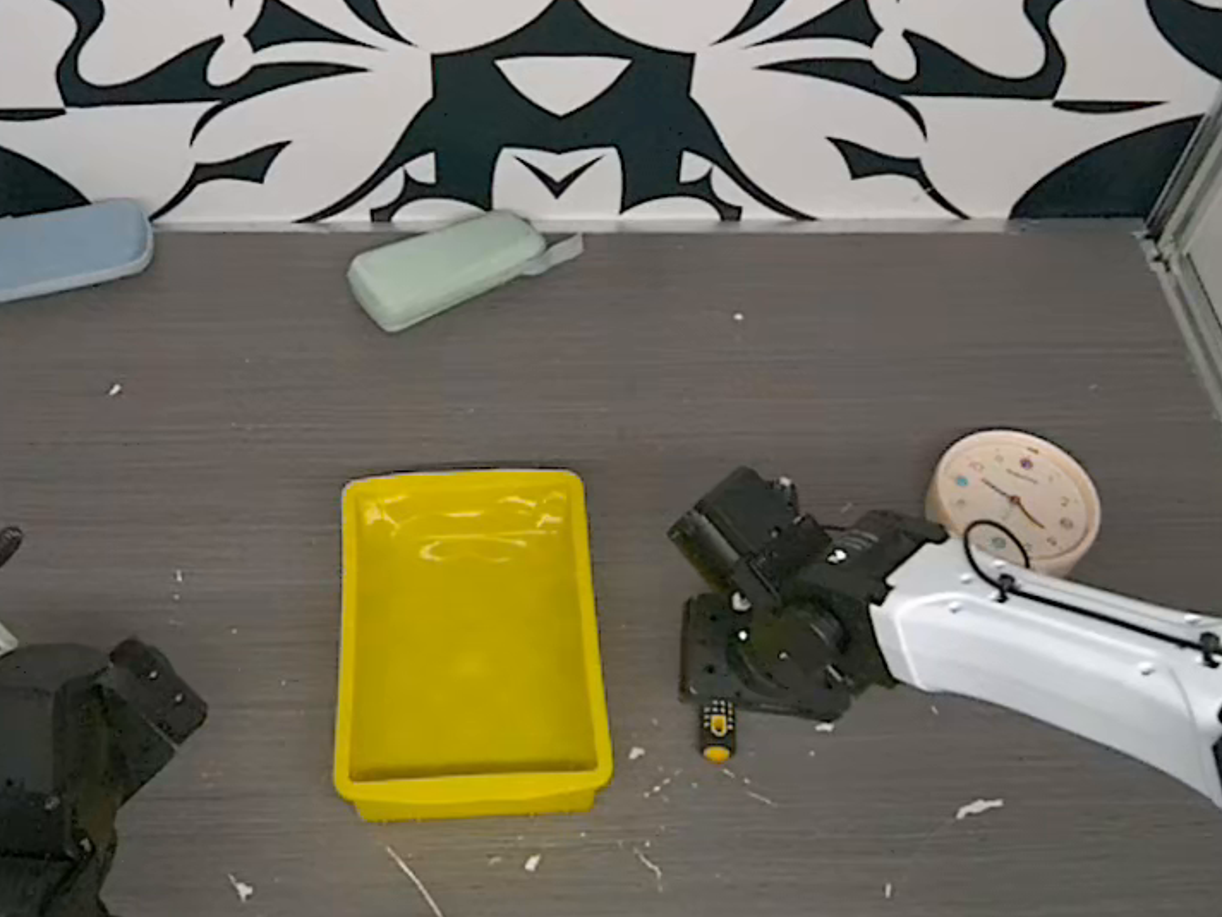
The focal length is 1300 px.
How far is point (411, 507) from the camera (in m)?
1.027
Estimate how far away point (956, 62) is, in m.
1.147
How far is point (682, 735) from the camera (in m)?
0.918
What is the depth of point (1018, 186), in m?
1.255
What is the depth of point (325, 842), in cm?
87.6
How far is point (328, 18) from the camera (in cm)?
110.5
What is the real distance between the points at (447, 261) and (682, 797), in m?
0.515
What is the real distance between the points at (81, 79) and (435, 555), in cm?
52.8
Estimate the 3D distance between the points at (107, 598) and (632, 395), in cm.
45.7
